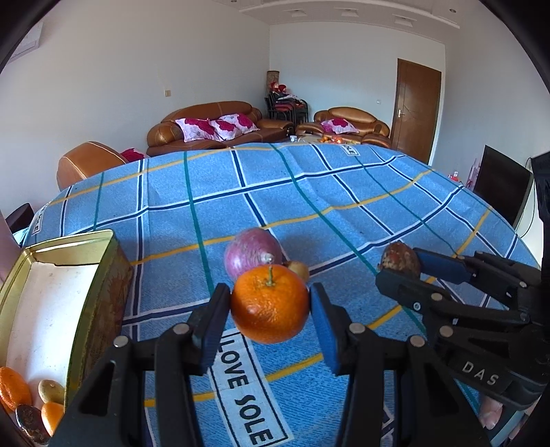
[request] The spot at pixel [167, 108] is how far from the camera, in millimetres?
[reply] I'd say 2115 millimetres.
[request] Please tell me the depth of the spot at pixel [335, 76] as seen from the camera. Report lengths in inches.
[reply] 116.2 inches from the camera.
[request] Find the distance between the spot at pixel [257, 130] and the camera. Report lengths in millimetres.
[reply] Somewhere near 2738 millimetres.
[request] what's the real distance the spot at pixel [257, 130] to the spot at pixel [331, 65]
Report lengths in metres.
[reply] Roughly 2.153 metres in a straight line.
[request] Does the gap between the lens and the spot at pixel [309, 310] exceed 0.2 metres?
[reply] No.
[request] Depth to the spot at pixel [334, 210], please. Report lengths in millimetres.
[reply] Close to 269 millimetres.
